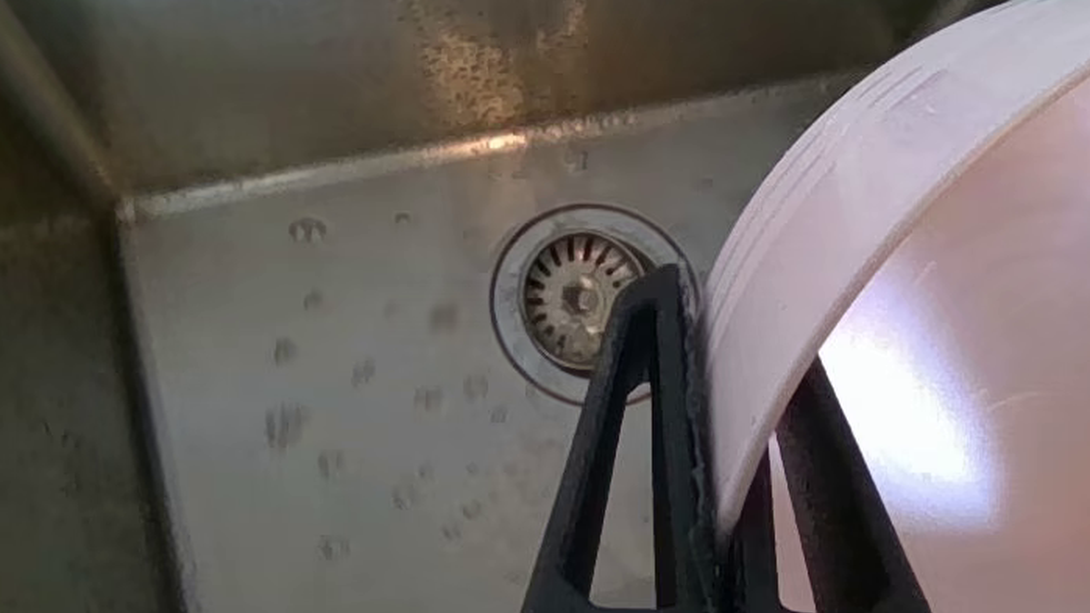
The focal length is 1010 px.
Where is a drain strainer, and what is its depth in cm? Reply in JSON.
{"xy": [583, 251], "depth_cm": 56.8}
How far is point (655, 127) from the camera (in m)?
0.592
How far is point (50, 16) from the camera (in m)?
0.390
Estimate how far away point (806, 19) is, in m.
0.550
